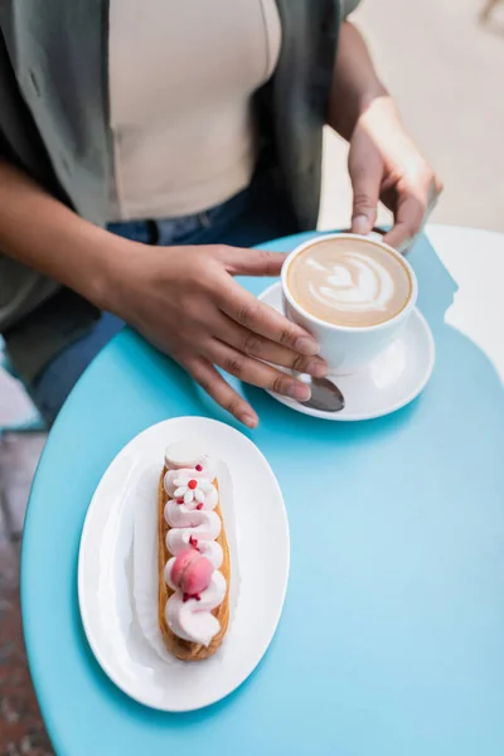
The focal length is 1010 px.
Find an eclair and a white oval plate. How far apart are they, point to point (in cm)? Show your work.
Eclair: at (190, 556), depth ~ 64.0 cm
White oval plate: at (119, 568), depth ~ 67.4 cm
Difference across the image ~ 5.2 cm
Depth difference = 67.4 - 64.0 = 3.4 cm
Total distance = sqrt(difference across the image**2 + depth difference**2) = sqrt(5.2**2 + 3.4**2) = 6.2 cm
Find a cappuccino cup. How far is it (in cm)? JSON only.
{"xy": [349, 296], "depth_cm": 71.4}
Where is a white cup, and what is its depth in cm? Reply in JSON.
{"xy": [344, 337], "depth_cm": 68.4}
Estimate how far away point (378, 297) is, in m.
0.714
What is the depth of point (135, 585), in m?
0.666
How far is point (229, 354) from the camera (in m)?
0.748
